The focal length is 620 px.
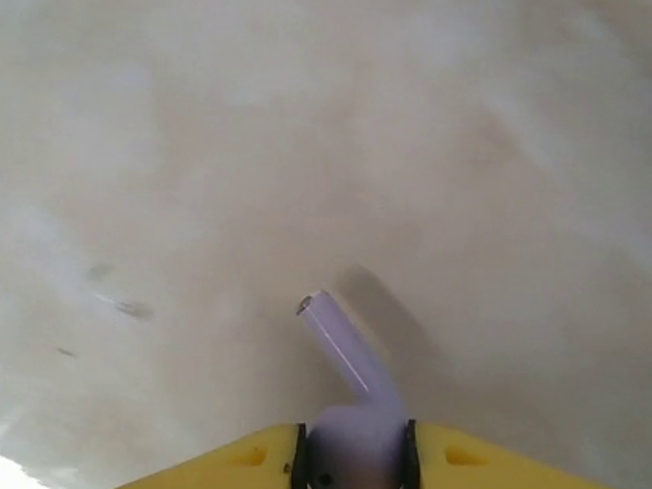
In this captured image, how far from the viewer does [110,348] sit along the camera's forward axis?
0.373 feet

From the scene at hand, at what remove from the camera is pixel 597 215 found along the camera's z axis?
0.366 feet

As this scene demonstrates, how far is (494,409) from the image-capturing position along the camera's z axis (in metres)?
0.108

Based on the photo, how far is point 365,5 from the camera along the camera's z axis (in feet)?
0.391

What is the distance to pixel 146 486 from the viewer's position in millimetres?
73

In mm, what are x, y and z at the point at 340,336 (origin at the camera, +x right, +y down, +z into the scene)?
(3, 16, 107)

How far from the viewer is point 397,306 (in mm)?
112

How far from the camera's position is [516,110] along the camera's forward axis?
0.115 m

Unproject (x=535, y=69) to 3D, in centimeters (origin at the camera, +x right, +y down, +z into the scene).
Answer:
(4.0, -3.4, 11.6)

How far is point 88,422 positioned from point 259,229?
1.80 inches

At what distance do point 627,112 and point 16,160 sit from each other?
0.383 feet

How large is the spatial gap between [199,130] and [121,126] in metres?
0.015

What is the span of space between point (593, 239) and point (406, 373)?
4.2 cm

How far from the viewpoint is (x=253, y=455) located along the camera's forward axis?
8.2 centimetres

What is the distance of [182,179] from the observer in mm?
117

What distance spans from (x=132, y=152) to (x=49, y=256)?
0.080ft

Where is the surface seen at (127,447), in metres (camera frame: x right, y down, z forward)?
(-0.035, 0.036, 0.111)

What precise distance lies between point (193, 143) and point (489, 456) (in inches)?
2.99
